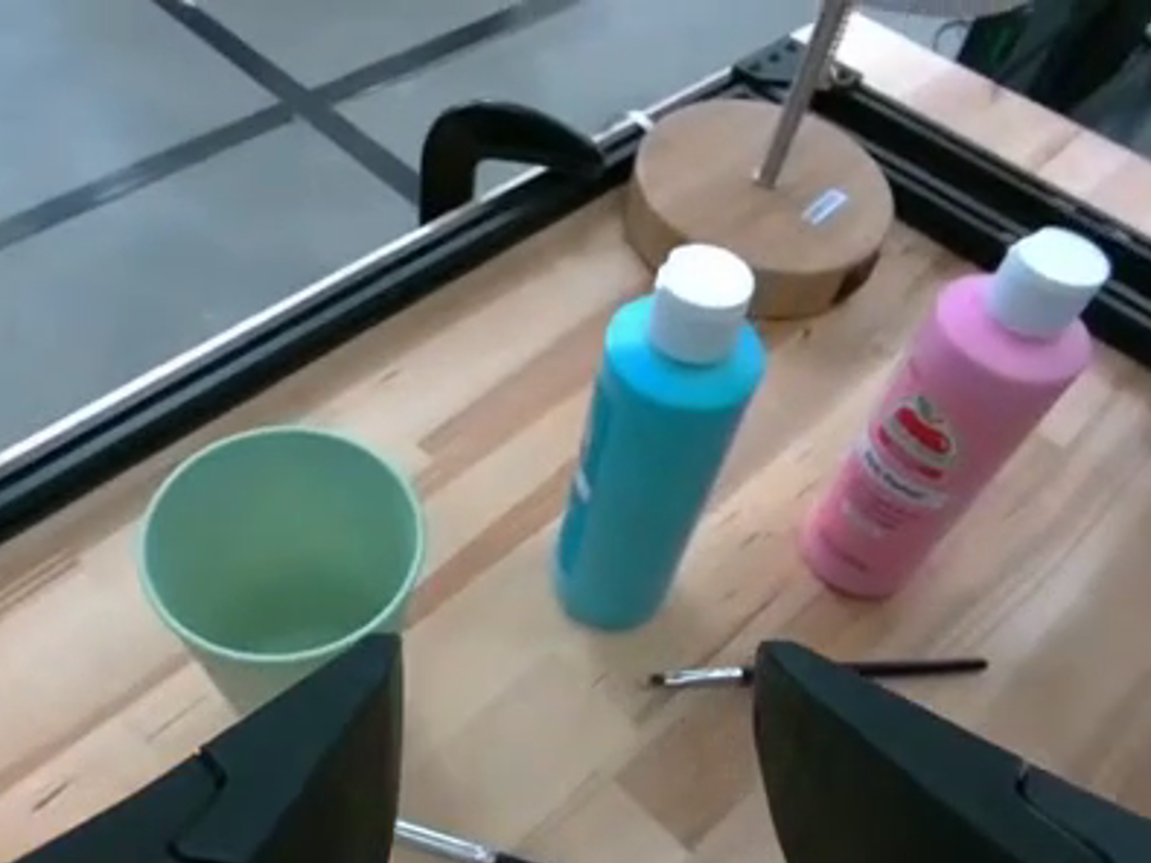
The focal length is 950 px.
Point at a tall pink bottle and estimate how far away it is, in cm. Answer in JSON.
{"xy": [1000, 351], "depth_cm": 29.5}
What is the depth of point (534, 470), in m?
0.429
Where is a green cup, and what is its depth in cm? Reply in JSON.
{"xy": [284, 523], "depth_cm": 31.9}
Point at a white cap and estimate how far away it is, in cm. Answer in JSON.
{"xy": [1053, 272], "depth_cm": 27.8}
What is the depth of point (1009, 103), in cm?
63.0
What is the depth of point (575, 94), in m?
2.131
